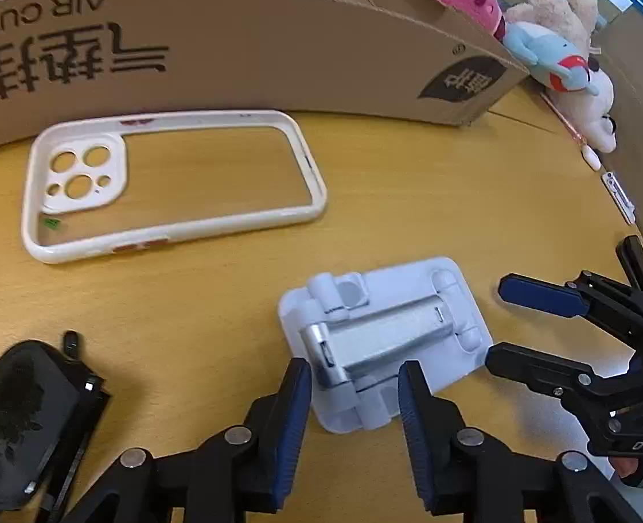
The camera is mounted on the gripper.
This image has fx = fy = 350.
In this photo, of the white phone case near <167, 181> and pixel <257, 157>, the more distant one is pixel <257, 157>.
distance from pixel <122, 217> to the pale blue folding phone stand near <386, 337> is roughly 5 in
The pale blue folding phone stand near <386, 337> has a depth from the camera of 5 in.
The photo places the cardboard box near <214, 44> at a depth of 5 in.
